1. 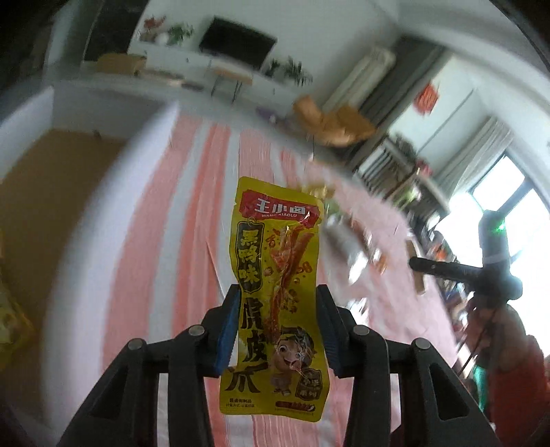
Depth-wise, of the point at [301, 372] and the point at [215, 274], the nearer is the point at [301, 372].
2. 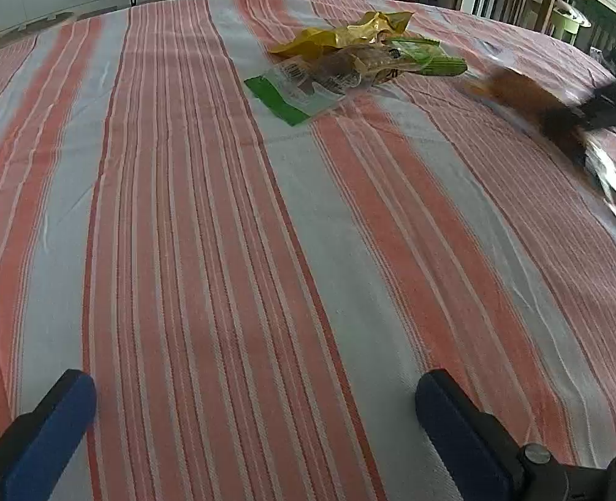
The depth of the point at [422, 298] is 14 centimeters.
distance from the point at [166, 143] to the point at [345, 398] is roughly 15 centimeters
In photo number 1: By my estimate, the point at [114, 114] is 24 centimeters from the camera.
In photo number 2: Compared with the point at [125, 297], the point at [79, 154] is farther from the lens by 5 centimeters.
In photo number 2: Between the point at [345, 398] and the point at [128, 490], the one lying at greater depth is the point at [345, 398].
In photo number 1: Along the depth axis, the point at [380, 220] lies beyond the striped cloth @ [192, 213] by 37 centimeters.
